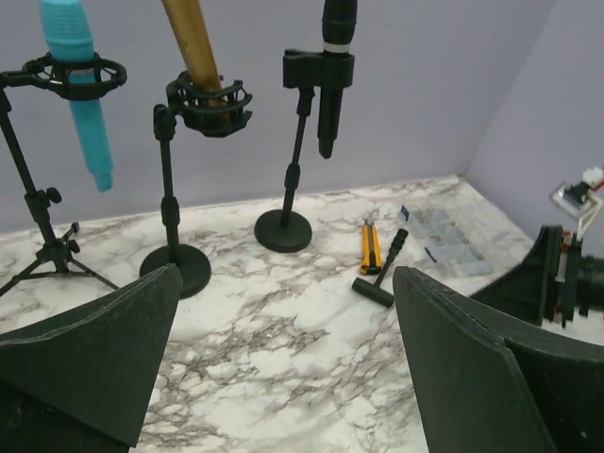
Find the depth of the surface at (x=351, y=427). around 18.2 in
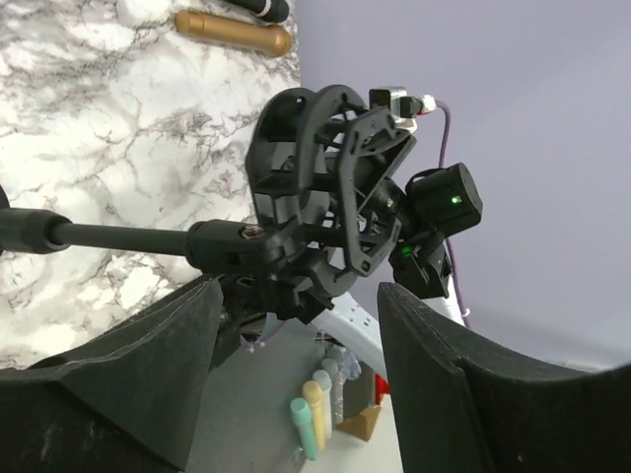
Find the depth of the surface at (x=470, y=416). around 2.5 in
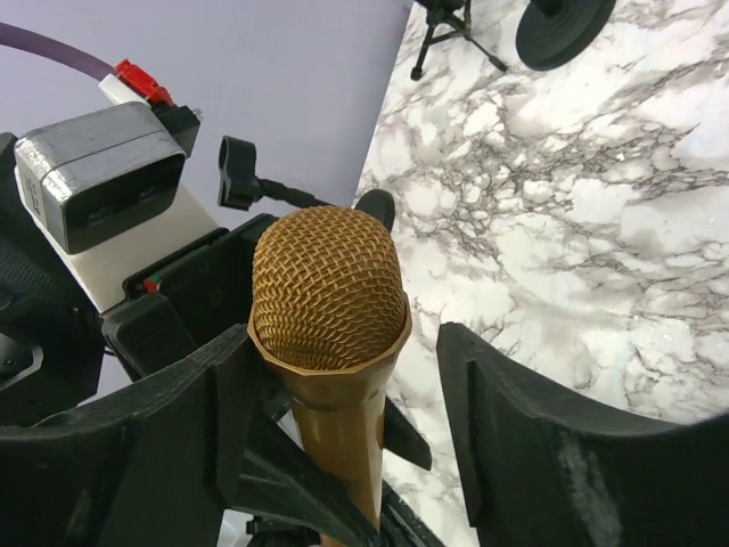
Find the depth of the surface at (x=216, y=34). around 26.4 in
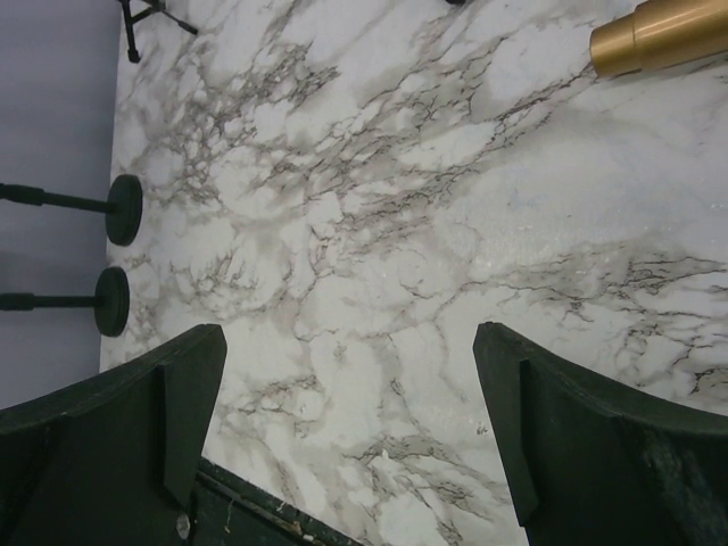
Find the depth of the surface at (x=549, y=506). around 3.6 in
